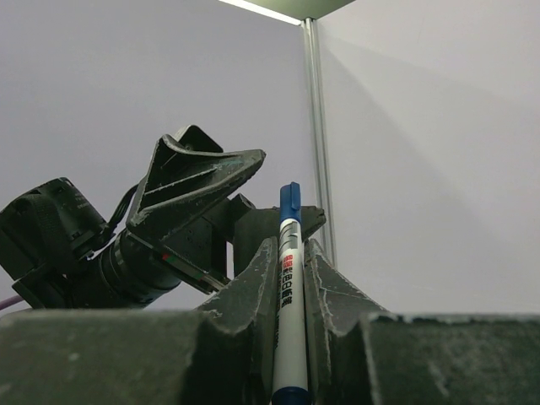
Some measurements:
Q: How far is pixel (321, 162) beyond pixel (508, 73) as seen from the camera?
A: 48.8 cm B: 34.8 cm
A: B
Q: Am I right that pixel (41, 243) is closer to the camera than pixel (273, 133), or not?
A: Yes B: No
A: A
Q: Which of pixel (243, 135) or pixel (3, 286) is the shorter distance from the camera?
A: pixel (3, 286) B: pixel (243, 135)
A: A
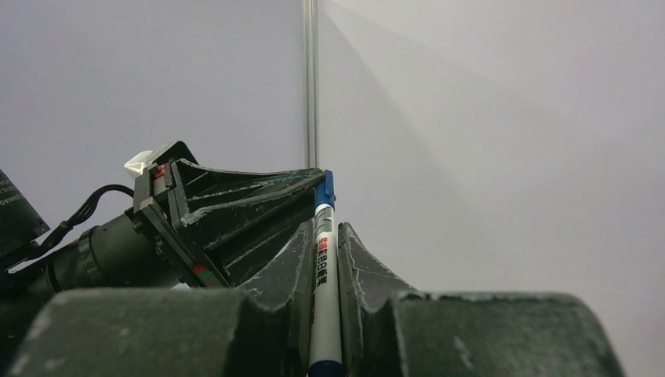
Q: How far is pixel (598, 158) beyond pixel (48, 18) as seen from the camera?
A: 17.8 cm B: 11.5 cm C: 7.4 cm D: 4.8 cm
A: B
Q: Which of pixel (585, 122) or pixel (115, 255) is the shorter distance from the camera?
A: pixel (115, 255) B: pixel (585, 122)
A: A
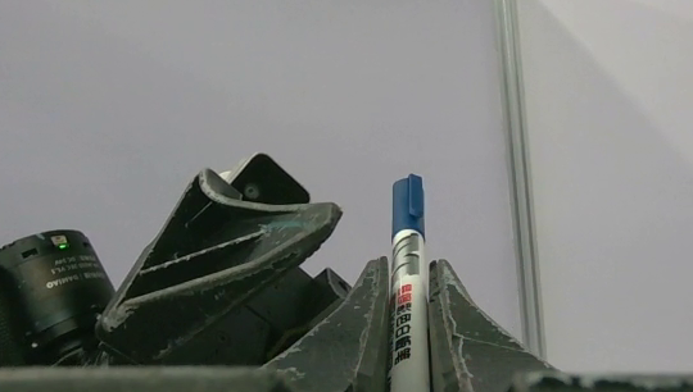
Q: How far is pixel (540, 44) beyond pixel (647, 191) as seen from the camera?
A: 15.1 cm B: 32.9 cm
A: A
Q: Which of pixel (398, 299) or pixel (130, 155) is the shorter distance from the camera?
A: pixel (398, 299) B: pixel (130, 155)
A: A
